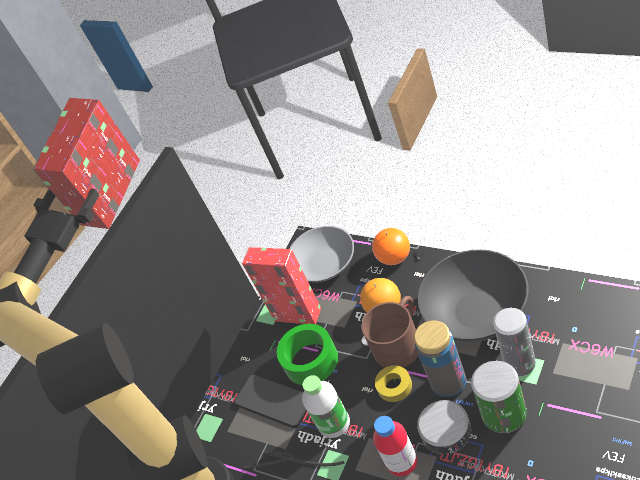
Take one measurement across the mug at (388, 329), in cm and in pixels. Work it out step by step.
Actual size ~ 11.1 cm
Edges: (386, 302), (391, 365)
Apparent size = sqrt((391 - 386)**2 + (365 - 302)**2) = 63 px
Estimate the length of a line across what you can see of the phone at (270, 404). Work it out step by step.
Actual size ~ 6.9 cm
Edges: (266, 417), (279, 383)
Apparent size = sqrt((279 - 266)**2 + (417 - 383)**2) = 36 px
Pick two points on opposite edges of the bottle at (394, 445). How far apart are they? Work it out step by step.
Actual size ~ 5.2 cm
Edges: (379, 453), (408, 438)
Apparent size = sqrt((408 - 379)**2 + (453 - 438)**2) = 33 px
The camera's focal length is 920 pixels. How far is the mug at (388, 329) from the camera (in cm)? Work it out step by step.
Depth = focal length * actual size / apparent size = 920 * 11.1 / 63 = 162.1 cm
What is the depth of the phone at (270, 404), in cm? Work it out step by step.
Depth = focal length * actual size / apparent size = 920 * 6.9 / 36 = 176.3 cm
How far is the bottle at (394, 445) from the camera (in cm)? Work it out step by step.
Depth = focal length * actual size / apparent size = 920 * 5.2 / 33 = 145.0 cm
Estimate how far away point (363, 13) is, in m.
3.852
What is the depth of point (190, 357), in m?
2.101
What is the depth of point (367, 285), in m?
1.704
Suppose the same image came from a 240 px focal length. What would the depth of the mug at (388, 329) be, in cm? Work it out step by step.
Depth = focal length * actual size / apparent size = 240 * 11.1 / 63 = 42.3 cm
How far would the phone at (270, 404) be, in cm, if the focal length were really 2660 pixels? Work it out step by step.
Depth = focal length * actual size / apparent size = 2660 * 6.9 / 36 = 509.8 cm
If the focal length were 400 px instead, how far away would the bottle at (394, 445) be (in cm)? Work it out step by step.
Depth = focal length * actual size / apparent size = 400 * 5.2 / 33 = 63.0 cm
